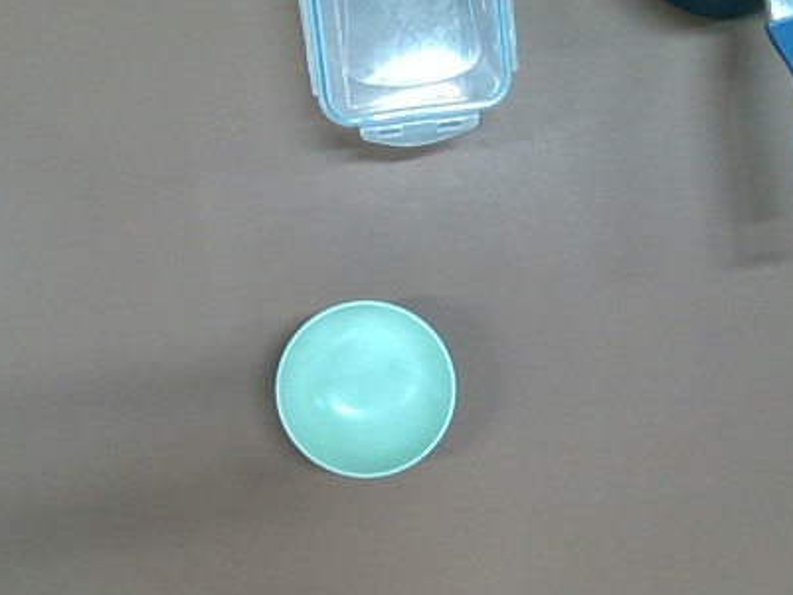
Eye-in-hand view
breadth of the green bowl at [366, 382]: 140mm
range to the green bowl at [366, 382]: 617mm
